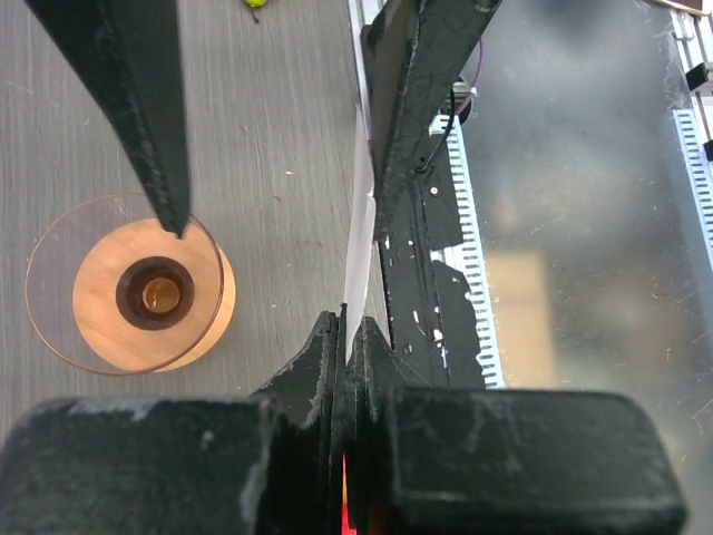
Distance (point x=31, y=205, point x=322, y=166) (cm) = 32.0
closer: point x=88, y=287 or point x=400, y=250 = point x=88, y=287
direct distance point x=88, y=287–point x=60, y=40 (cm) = 28.6
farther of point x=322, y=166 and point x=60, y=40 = point x=322, y=166
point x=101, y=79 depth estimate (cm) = 9.6
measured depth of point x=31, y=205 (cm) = 46.5
